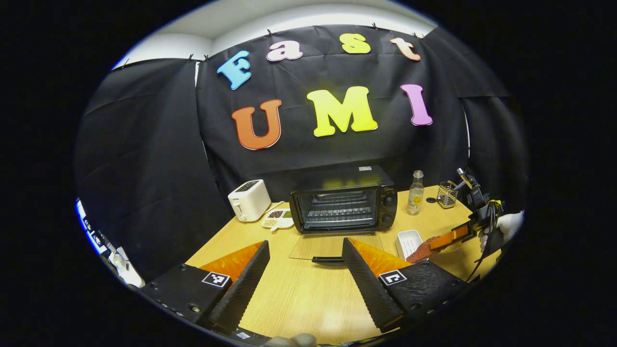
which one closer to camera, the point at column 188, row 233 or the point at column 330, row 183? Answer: The point at column 330, row 183
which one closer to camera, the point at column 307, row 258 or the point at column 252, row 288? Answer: The point at column 252, row 288
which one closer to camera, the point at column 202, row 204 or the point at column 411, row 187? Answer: The point at column 411, row 187
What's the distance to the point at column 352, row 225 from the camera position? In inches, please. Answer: 17.9 inches
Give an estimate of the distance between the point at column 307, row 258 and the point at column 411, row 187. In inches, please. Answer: 17.2 inches
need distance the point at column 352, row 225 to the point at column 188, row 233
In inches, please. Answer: 34.6 inches
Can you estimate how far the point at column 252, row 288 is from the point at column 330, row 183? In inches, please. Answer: 16.3 inches
